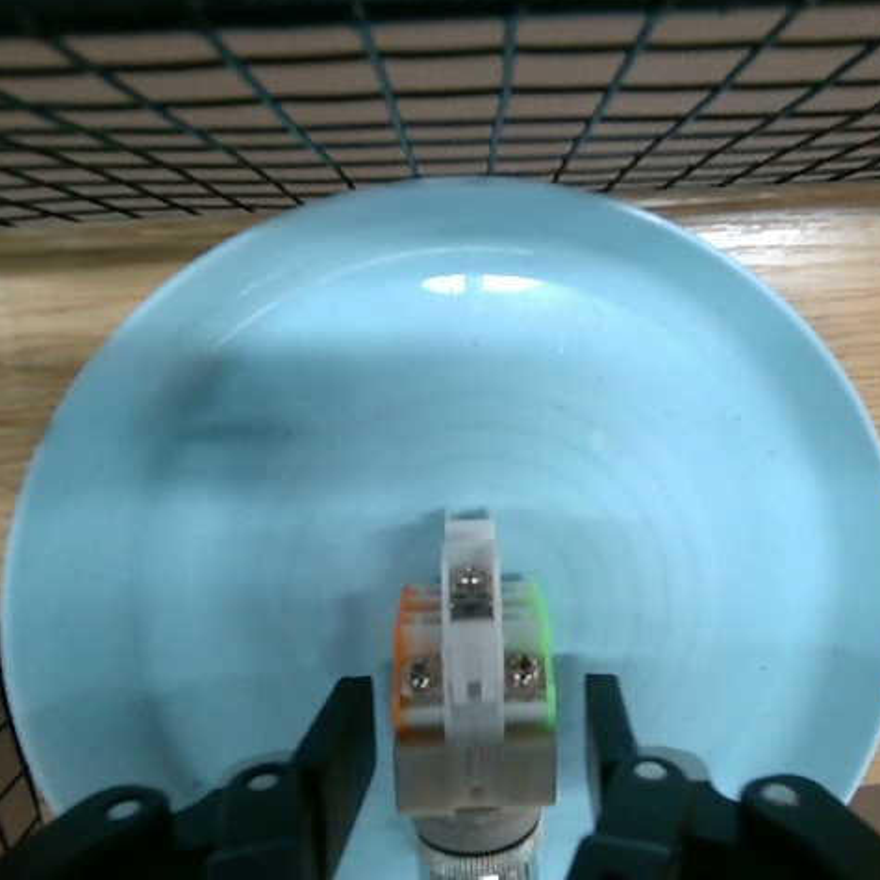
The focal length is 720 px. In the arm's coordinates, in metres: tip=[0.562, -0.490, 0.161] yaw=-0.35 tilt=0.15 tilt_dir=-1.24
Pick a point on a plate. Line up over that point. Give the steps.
Plate: at (384, 360)
Spot straight below the gripper: (479, 714)
Offset right in the picture ≈ -0.017 m
Offset up in the picture ≈ 0.081 m
Picture right, in the arm's axes = (cos(yaw), sin(yaw)) = (cos(-0.35), sin(-0.35)) = (0.939, -0.343)
Picture up, in the arm's axes = (-sin(yaw), cos(yaw)) = (0.343, 0.939)
Move = offset right · picture right + offset up · picture up = -0.017 · (0.939, -0.343) + 0.081 · (0.343, 0.939) = (0.012, 0.082) m
Target = tip + move = (0.562, -0.490) + (0.012, 0.082) = (0.574, -0.408) m
Length of the move = √(0.012² + 0.082²) = 0.083 m
Already lined up (within 0.02 m)? 0.083 ≥ 0.02, so no
